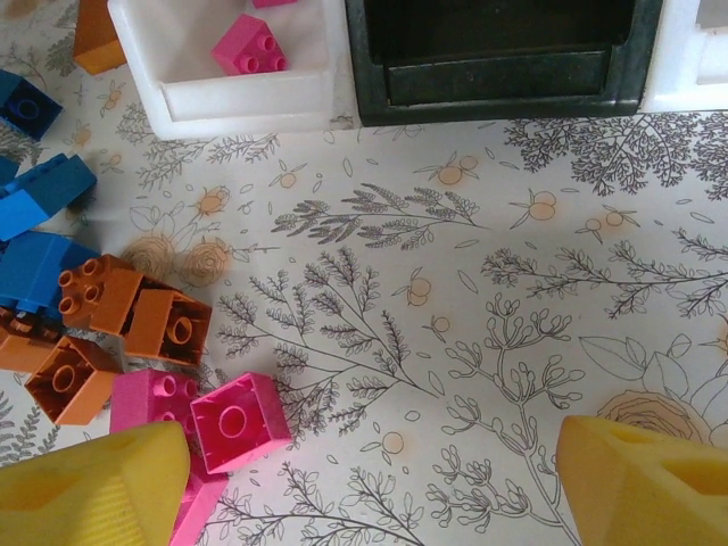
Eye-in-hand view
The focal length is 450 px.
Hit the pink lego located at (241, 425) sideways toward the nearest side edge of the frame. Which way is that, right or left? left
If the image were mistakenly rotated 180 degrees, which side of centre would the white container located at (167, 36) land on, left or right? right
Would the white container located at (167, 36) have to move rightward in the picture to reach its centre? yes
